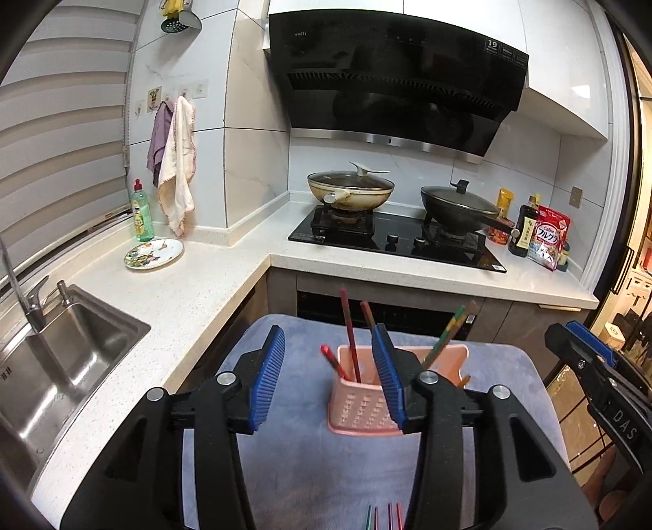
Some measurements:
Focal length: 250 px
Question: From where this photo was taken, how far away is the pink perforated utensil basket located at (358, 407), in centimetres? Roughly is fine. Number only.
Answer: 28

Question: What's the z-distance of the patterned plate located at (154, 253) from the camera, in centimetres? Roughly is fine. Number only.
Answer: 63

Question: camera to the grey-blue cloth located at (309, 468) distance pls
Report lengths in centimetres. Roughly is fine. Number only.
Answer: 27

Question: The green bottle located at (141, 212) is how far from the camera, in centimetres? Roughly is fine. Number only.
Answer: 69

